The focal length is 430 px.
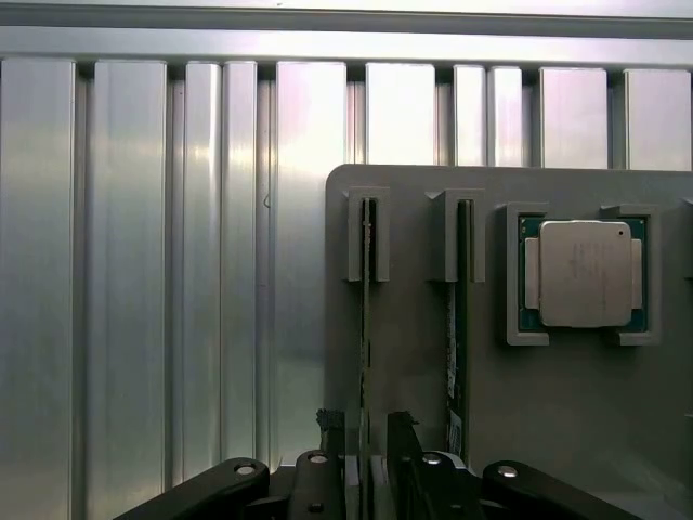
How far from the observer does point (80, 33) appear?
0.607ft

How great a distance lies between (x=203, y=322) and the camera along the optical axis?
18.6 centimetres

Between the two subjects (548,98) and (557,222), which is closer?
(557,222)

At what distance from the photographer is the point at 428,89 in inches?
7.50

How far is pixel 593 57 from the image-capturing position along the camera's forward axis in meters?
0.194

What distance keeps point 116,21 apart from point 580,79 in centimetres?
21.1

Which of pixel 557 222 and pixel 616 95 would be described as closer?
pixel 557 222

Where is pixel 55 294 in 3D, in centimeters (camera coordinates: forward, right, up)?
(18.3, -12.6, -1.3)

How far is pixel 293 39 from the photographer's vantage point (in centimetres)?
19.0

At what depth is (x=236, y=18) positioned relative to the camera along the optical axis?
18.9 cm

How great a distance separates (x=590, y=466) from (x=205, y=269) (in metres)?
0.188

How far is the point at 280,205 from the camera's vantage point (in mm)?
186

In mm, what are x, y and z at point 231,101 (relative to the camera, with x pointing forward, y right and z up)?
(188, -51, 72)

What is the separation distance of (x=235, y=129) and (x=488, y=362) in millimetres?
149

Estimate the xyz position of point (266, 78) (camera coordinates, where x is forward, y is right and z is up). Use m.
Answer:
(0.194, -0.036, 0.085)

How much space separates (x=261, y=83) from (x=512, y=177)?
120mm

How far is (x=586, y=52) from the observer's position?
7.64 inches

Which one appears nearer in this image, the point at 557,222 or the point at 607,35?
the point at 557,222

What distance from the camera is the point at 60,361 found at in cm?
18.2

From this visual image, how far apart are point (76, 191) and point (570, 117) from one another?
0.731 ft

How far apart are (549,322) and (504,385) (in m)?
0.034
